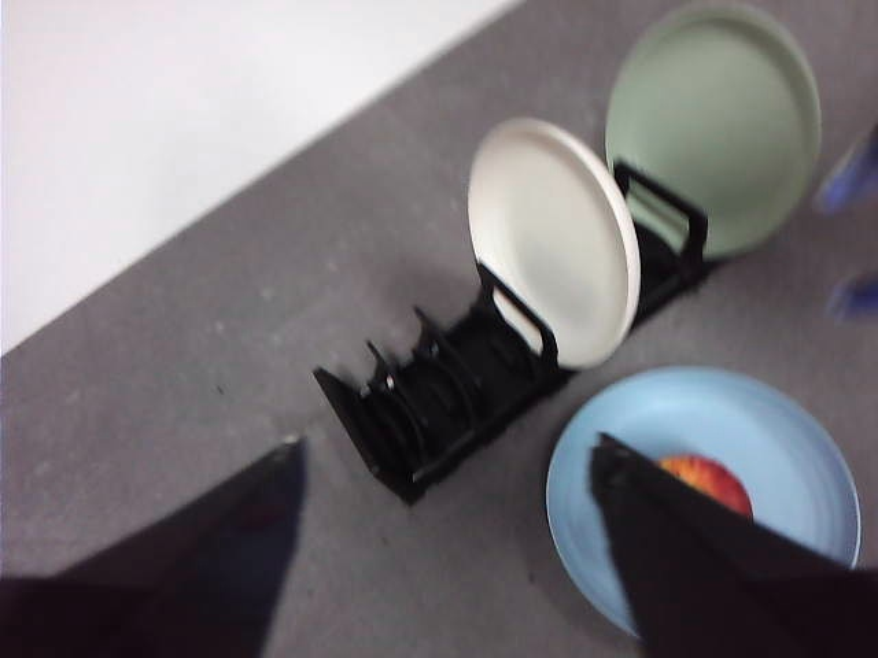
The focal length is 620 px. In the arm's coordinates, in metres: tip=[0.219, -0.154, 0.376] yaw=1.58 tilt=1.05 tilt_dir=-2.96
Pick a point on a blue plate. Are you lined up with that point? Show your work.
Blue plate: pixel (718, 414)
Spot straight below the gripper: below the picture
Gap right in the picture ≈ 0.109 m
Gap up in the picture ≈ 0.182 m
Picture right, in the arm's axes = (cos(yaw), sin(yaw)) = (cos(1.58), sin(1.58)) = (-0.009, 1.000)
Picture up, in the arm's axes = (-sin(yaw), cos(yaw)) = (-1.000, -0.009)
Move = gap right × picture right + gap up × picture up = 0.109 × (-0.009, 1.000) + 0.182 × (-1.000, -0.009) = (-0.183, 0.107) m
Target = tip + move = (0.219, -0.154) + (-0.183, 0.107) = (0.036, -0.047) m
Distance to move = √((-0.183)² + 0.107²) = 0.212 m
Lined up (within 0.02 m)? 0.212 ≥ 0.02, so no
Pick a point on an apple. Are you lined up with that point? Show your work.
Apple: pixel (700, 472)
Spot straight below the gripper: below the picture
Gap right in the picture ≈ 0.079 m
Gap up in the picture ≈ 0.114 m
Picture right, in the arm's axes = (cos(yaw), sin(yaw)) = (cos(1.58), sin(1.58)) = (-0.009, 1.000)
Picture up, in the arm's axes = (-sin(yaw), cos(yaw)) = (-1.000, -0.009)
Move = gap right × picture right + gap up × picture up = 0.079 × (-0.009, 1.000) + 0.114 × (-1.000, -0.009) = (-0.115, 0.078) m
Target = tip + move = (0.219, -0.154) + (-0.115, 0.078) = (0.104, -0.076) m
Distance to move = √((-0.115)² + 0.078²) = 0.139 m
Lined up (within 0.02 m)? 0.139 ≥ 0.02, so no
